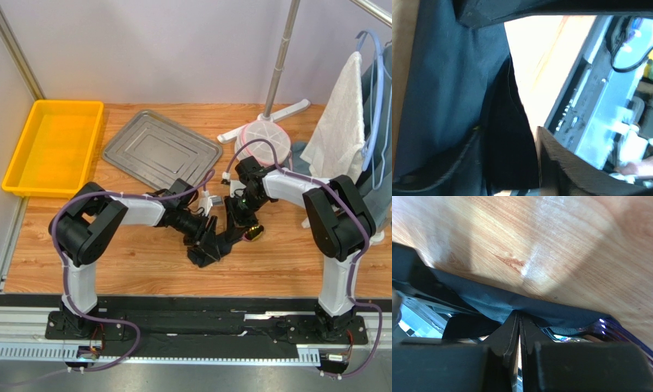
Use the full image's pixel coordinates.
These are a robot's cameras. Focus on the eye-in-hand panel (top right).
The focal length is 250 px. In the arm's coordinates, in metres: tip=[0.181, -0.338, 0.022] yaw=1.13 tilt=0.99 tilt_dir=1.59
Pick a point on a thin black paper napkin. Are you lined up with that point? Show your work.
Thin black paper napkin: at (445, 75)
Spot straight below the gripper: (488, 123)
Offset right in the picture ≈ -0.035 m
Offset up in the picture ≈ 0.046 m
Picture right, in the arm's axes = (cos(yaw), sin(yaw)) = (cos(1.13), sin(1.13)) = (0.427, 0.904)
Picture up, in the arm's axes = (-sin(yaw), cos(yaw)) = (-0.904, 0.427)
Move = offset right × picture right + offset up × picture up = -0.035 × (0.427, 0.904) + 0.046 × (-0.904, 0.427) = (-0.057, -0.012) m
New position = tip + move = (0.181, -0.338) + (-0.057, -0.012) = (0.124, -0.350) m
Distance to move = √((-0.057)² + (-0.012)²) = 0.058 m
Lined up (within 0.02 m)? 0.058 ≥ 0.02, so no
